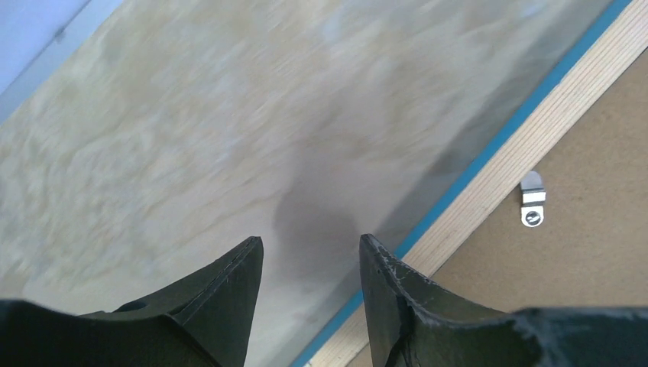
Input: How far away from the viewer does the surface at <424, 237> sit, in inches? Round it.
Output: Estimated at 6in.
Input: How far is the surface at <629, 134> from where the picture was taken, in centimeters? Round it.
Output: Looks like 13cm.
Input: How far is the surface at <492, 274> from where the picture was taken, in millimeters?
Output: 146mm.
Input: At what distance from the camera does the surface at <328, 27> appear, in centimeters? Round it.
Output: I'd say 15cm.
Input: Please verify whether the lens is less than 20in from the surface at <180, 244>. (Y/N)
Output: Y
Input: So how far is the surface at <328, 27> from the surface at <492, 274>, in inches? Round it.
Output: Estimated: 5in.
